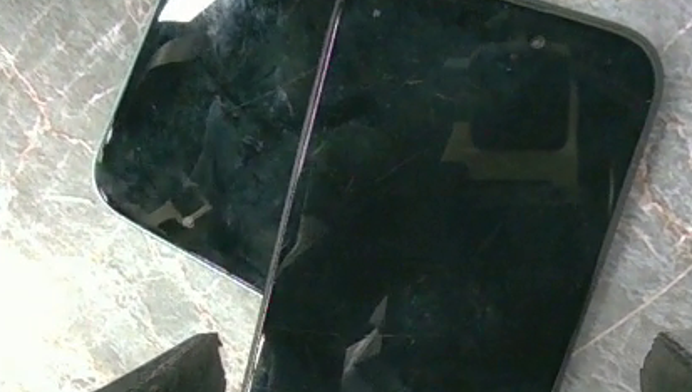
Distance of the spot at (488, 362) from the lens? Roughly is fine.

From the lens, the spot at (488, 362) is about 6in away.

Give me the range from the camera to the spot at (54, 218). Roughly is fine.

In camera coordinates, the spot at (54, 218) has a depth of 8in.

Taking 3.8in as the threshold, is the spot at (674, 334) beyond it from the camera?

Yes.

Depth estimate for the spot at (310, 270), please. Roughly is fine.

The picture puts the spot at (310, 270) at a depth of 7in.

Taking depth into account, what's the distance between the spot at (488, 362) and the spot at (310, 270)? Roughly is fine.

distance from the spot at (488, 362) to the spot at (310, 270) is roughly 2in

Compute the depth of the spot at (625, 183) in camera coordinates. Roughly is fine.

The distance between the lens and the spot at (625, 183) is 6in.

What's the camera depth reading for the spot at (376, 69)? Roughly is fine.

Relative to the camera, the spot at (376, 69) sits at a depth of 7in.

